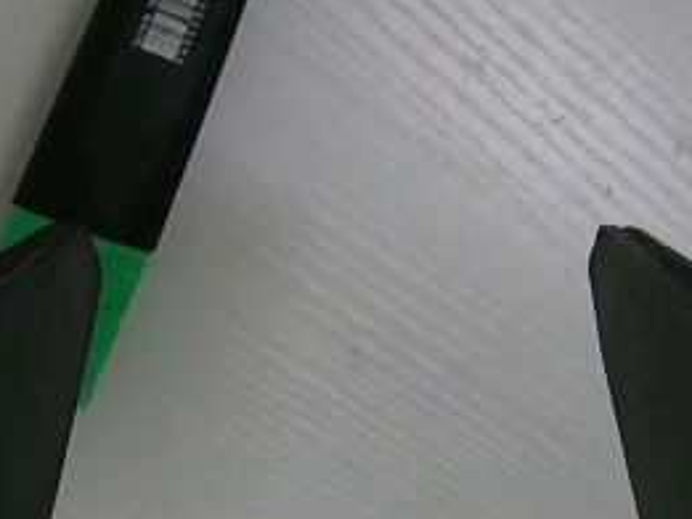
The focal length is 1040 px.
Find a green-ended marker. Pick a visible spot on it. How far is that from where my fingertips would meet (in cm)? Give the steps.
Where the fingertips would meet: pixel (340, 247), depth ≈ 14.9 cm
Green-ended marker: pixel (104, 165), depth ≈ 18.7 cm
Forward = object depth - fingertip depth = 18.7 - 14.9 = 3.8 cm
Right of the fingertips ≈ -4.4 cm
Down from the fingertips ≈ -1.1 cm
Distance = √(forward² + right² + down²) = √(3.8² + (-4.4)² + (-1.1)²) = 5.9 cm
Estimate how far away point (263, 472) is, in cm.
21.5
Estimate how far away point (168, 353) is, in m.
0.207
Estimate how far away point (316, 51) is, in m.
0.213
